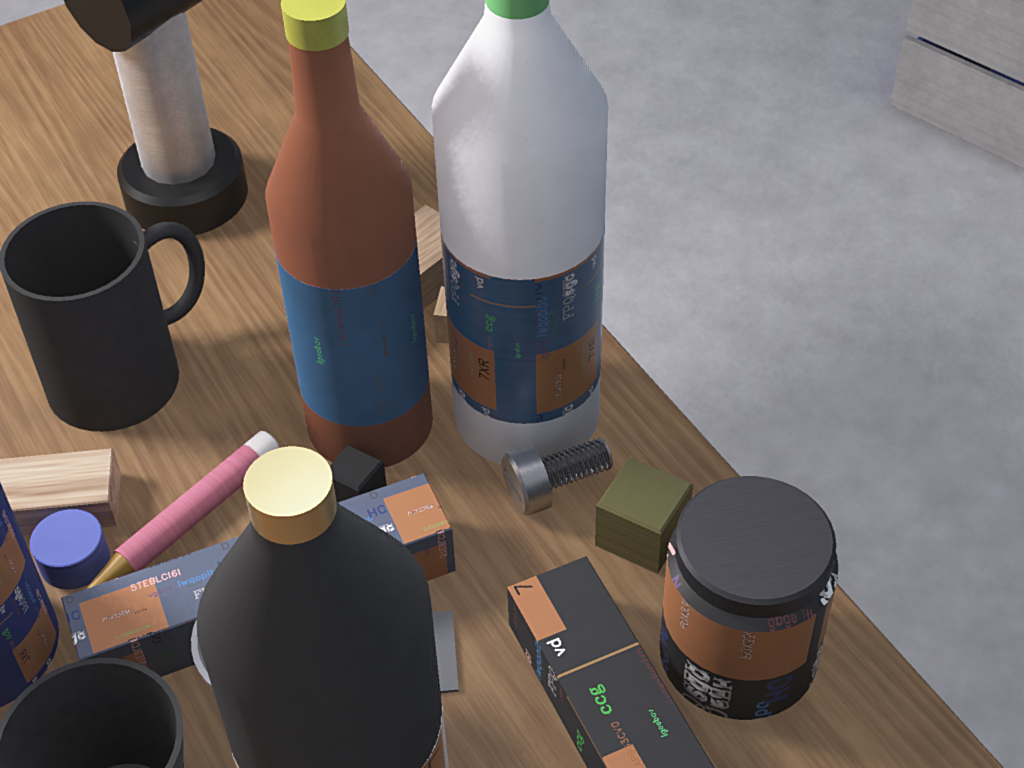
The distance between the lens and the block located at (x=641, y=514) is 86.8 centimetres.
The jar located at (x=747, y=597) sits 75.0 centimetres from the camera.
The block located at (x=641, y=514) and the jar located at (x=747, y=597) sit about 12.9 centimetres from each other.
The actual distance between the marker located at (x=185, y=511) and the cylinder located at (x=69, y=549) is close to 6.6 centimetres.
Comparing how far the marker located at (x=185, y=511) and point (x=483, y=178) are from the camera, the nearer is point (x=483, y=178).
